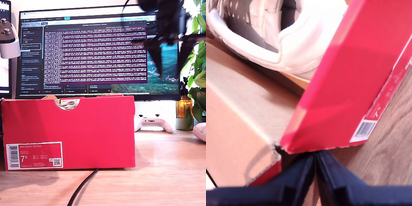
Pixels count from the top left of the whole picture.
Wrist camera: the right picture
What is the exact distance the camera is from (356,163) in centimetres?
18.2

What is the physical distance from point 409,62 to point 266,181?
12.9 cm

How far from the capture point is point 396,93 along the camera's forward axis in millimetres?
171

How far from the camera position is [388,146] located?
0.553ft

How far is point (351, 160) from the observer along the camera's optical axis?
0.605 feet

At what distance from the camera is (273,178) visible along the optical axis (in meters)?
0.086

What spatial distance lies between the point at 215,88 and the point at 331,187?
3.57 inches

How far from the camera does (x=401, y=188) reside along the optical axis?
5.6 centimetres

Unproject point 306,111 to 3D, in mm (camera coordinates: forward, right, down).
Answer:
(82, -1, 3)

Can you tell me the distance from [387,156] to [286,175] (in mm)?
113

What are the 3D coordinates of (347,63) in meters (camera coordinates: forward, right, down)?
(0.084, 0.017, -0.017)

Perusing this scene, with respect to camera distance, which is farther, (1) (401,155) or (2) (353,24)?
(1) (401,155)

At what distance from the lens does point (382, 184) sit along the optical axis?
0.166m

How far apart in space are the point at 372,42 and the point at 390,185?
4.99 inches

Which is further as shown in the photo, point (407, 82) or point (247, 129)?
point (407, 82)

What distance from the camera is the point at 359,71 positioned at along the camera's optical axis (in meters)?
0.095

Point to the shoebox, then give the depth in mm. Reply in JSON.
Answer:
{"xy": [361, 73], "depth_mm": 97}
